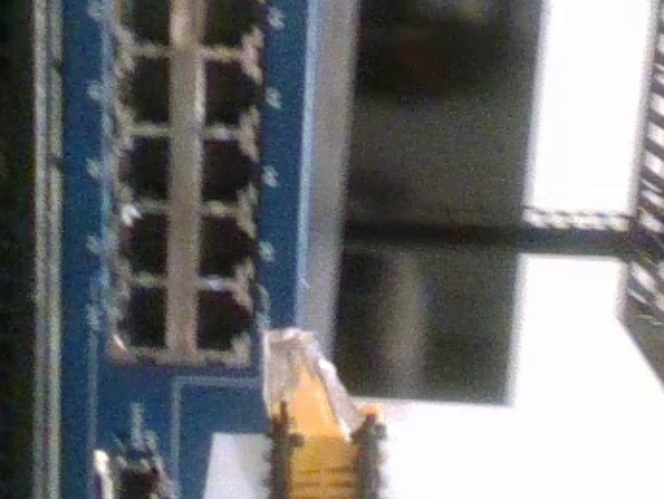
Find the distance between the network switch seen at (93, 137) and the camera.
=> 8.0 inches
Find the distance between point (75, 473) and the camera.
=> 8.6 inches
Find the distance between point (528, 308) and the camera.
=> 117.8 inches
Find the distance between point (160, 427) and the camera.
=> 8.6 inches
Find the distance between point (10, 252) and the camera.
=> 7.8 inches
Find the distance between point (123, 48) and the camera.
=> 7.9 inches
